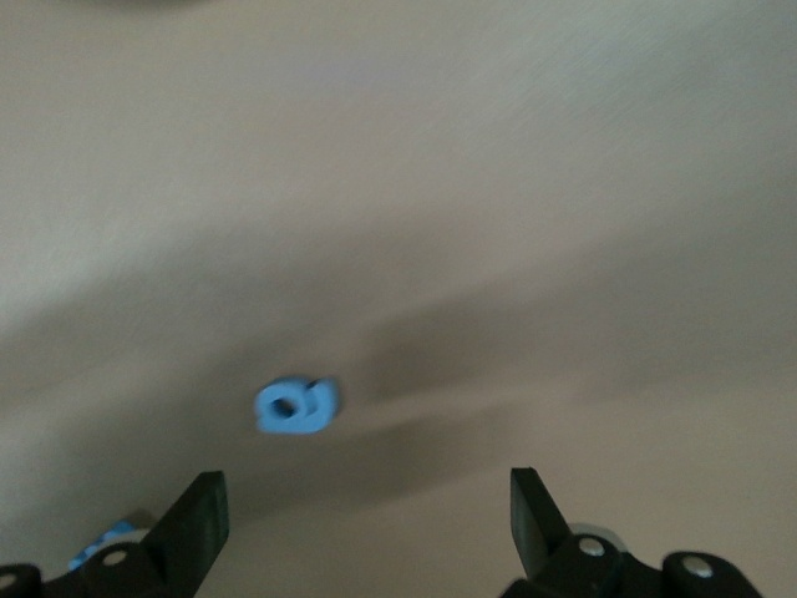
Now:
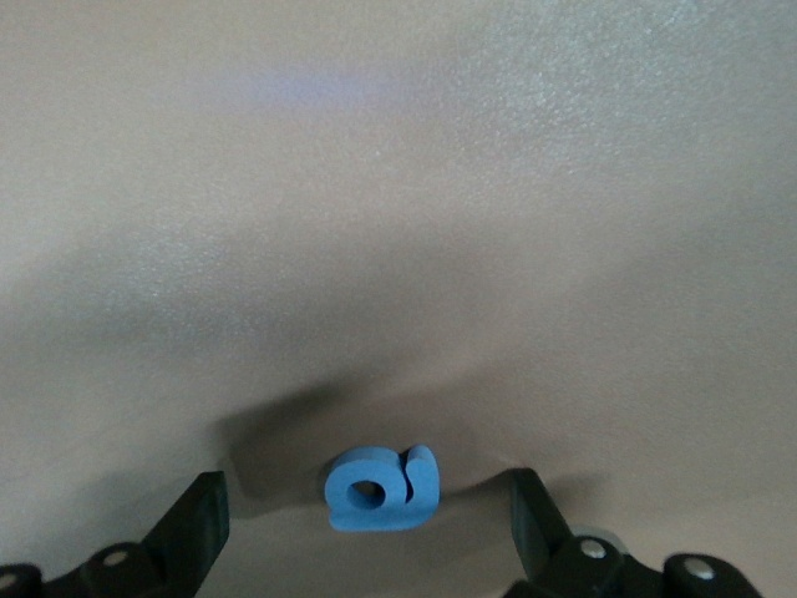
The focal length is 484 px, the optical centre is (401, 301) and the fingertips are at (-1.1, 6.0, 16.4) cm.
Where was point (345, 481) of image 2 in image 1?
[269, 398]
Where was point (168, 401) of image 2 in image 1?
[152, 345]
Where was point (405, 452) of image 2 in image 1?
[315, 380]
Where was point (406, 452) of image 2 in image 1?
[316, 380]
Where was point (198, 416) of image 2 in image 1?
[170, 356]
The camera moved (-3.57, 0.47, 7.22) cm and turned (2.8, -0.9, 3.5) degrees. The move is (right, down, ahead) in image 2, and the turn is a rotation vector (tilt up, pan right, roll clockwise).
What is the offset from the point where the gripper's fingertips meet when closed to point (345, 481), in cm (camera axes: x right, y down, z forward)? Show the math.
Match in image 1: (269, 398)
Lens distortion: small
With the camera's turn undone = (269, 398) rotated by (-2.8, 0.9, -3.5) degrees = (283, 430)
Disparity in x = 283 - 345 = -62 px
Pixels from centre = 283 - 401 = -118 px
Depth = (focal length * move right - pixels from centre * move ahead) / disparity = (484 * (-3.57) - (-118) * 7.22) / (-62) = (-1727.88 - (-851.96)) / (-62) = -875.92 / (-62) = 14.1 cm
Right of the camera = (x - centre x) * depth / focal length = (345 - 401) * 14.1 / 484 = -1.6 cm
Down from the camera = (y - centre y) * depth / focal length = (481 - 301) * 14.1 / 484 = 5.2 cm
From the fingertips = (right, down, depth) - fingertips = (-1.6, 5.2, 14.1) - (-1.1, 6.0, 16.4) = (-0.5, -0.8, -2.3) cm
Between the fingers? yes
